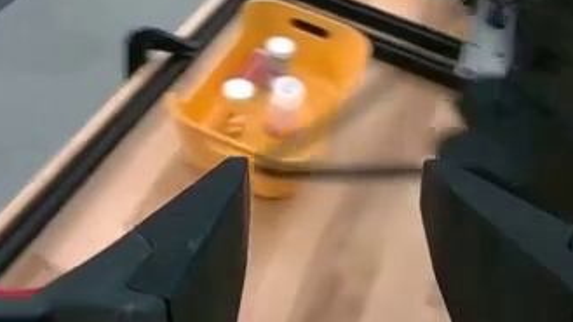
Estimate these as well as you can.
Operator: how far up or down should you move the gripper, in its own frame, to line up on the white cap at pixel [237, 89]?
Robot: Down by 134 millimetres.
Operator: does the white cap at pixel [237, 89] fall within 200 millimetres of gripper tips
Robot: No.
